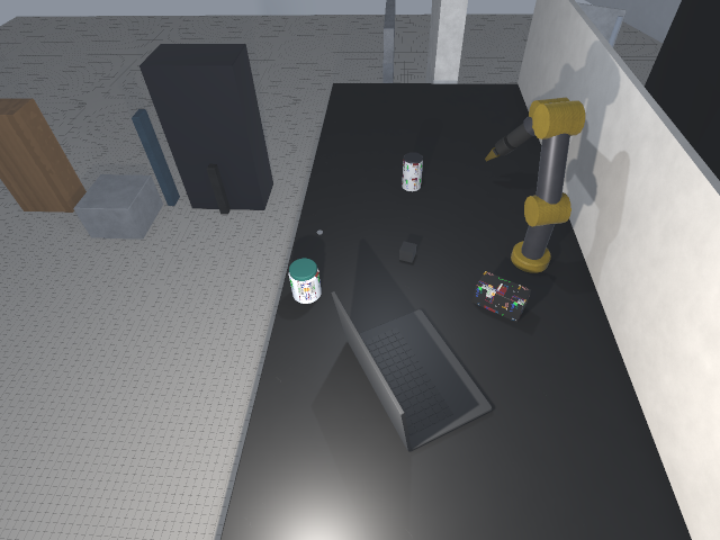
pixel (545, 269) z distance from camera: 131.0cm.
depth diff pixel (416, 164) - the box seen at (501, 296): 34.2cm.
viewer distance to the jar seen at (305, 280): 118.3cm.
camera-to-laptop seen at (415, 377) distance: 107.2cm.
